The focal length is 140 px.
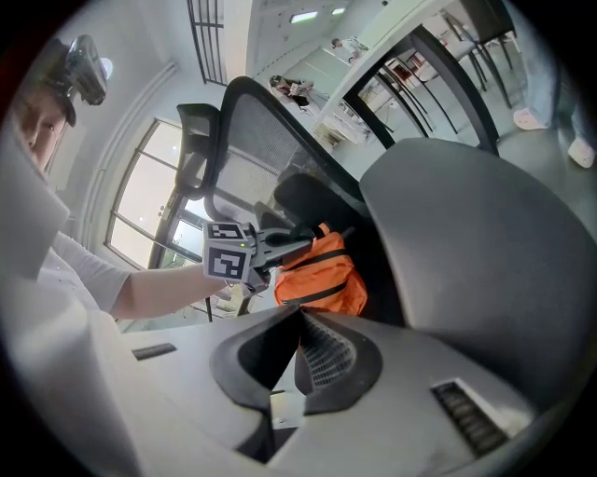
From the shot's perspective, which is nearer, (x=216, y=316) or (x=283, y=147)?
(x=283, y=147)

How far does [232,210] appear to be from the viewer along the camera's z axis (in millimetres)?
504

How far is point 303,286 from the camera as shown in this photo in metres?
0.290

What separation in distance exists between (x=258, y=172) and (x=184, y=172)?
305 mm

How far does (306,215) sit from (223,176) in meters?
0.304

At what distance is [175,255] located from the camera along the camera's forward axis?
8.424ft

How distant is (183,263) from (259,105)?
3573mm

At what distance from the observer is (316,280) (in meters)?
0.287

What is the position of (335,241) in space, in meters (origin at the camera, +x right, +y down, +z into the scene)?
(0.081, 0.017, 0.309)

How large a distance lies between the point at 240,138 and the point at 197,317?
3.762 m

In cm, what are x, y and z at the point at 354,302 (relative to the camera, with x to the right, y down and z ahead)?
(13.5, 16.7, 31.5)

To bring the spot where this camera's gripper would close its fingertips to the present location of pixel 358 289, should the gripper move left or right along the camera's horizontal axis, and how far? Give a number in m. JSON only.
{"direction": "right", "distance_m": 0.156}

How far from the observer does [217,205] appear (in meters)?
0.518

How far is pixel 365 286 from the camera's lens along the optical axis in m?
0.339

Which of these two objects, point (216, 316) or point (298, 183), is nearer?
point (298, 183)

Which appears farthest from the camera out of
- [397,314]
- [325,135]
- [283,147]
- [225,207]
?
[325,135]

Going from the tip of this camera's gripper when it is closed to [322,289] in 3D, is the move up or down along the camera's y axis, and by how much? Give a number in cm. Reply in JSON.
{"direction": "down", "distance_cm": 6.1}

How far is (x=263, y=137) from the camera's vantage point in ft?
0.982

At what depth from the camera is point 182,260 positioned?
2628 millimetres

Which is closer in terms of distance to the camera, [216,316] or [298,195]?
[298,195]

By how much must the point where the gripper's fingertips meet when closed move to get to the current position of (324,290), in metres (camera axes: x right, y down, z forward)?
(0.059, 0.063, 0.172)

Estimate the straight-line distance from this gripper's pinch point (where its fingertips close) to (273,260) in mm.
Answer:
149

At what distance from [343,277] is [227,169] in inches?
17.54

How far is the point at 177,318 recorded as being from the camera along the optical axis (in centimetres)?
239.2

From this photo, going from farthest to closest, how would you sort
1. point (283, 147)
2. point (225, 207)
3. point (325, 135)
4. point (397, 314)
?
1. point (325, 135)
2. point (225, 207)
3. point (283, 147)
4. point (397, 314)

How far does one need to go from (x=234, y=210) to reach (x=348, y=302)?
47.4cm

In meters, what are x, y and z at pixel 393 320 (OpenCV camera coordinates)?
(0.201, 0.185, 0.243)
